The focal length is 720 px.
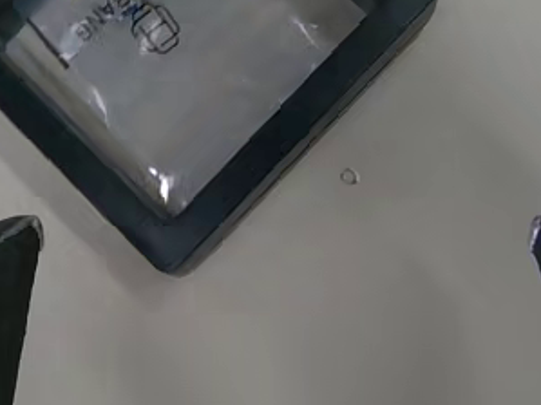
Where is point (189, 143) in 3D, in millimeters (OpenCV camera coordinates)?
(-16, -11, 138)

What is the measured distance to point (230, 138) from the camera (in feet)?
0.450

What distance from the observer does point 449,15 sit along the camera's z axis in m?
0.143

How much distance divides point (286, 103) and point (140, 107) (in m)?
0.032

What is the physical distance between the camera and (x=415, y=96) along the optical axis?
5.56 inches

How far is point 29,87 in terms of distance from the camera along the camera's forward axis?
0.423ft

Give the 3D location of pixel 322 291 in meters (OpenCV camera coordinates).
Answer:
(0.010, 0.017, 0.137)

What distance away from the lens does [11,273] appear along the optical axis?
87mm

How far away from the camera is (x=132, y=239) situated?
0.406ft

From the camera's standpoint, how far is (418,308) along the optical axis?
0.132 meters

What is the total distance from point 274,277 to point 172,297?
20 mm

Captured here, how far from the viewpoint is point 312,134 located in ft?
0.425

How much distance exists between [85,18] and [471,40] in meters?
0.076

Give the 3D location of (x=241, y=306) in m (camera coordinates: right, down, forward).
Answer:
(-0.006, 0.020, 0.138)

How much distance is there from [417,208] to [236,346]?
0.043 m

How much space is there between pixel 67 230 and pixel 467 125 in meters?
0.082

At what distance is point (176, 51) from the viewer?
13.9 cm
